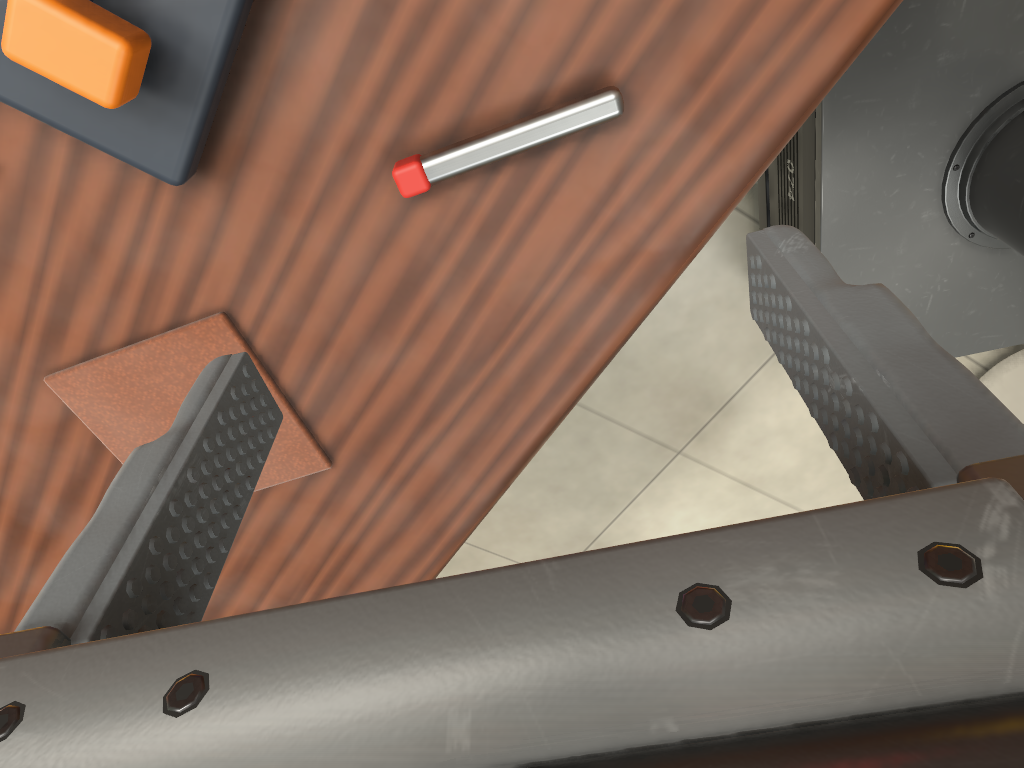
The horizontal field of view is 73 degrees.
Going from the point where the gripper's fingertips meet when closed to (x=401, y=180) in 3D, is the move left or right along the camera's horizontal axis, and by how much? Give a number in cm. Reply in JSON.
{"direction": "left", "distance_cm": 4.3}

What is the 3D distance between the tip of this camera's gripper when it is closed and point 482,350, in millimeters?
202

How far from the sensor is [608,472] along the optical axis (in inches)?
55.65

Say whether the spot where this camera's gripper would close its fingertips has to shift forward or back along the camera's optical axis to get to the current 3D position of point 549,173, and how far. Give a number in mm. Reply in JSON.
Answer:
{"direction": "forward", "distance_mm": 149}

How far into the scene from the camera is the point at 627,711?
55 millimetres

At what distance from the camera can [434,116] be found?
28.8 centimetres

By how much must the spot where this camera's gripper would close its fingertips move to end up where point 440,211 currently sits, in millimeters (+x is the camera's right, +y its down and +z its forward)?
(-29, -67, 158)

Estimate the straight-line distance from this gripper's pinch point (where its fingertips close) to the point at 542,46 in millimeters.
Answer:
171

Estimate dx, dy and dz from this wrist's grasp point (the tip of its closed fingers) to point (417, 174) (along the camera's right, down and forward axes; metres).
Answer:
(-0.036, -0.076, 0.134)

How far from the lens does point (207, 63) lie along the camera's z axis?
0.840 ft

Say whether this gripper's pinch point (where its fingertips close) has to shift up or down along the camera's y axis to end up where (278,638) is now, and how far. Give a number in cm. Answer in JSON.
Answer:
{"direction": "down", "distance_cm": 3.8}

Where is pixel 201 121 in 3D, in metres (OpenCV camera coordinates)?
(-0.122, -0.103, 0.270)

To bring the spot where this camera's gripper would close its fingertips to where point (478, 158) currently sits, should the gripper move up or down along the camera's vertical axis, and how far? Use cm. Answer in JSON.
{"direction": "up", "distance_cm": 8.2}

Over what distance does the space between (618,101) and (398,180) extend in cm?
9.6

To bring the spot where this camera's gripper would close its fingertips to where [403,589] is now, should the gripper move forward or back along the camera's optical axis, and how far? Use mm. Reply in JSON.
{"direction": "back", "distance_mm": 83}

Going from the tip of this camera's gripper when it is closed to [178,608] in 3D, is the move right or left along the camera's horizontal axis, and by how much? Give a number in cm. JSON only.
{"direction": "left", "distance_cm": 5.1}

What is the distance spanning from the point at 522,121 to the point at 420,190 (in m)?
0.051

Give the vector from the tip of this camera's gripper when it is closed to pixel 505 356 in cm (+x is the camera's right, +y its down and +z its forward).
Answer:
(0.0, -0.3, 20.4)

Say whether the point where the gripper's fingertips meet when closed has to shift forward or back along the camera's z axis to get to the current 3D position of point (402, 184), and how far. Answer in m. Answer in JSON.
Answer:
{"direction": "forward", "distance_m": 0.136}
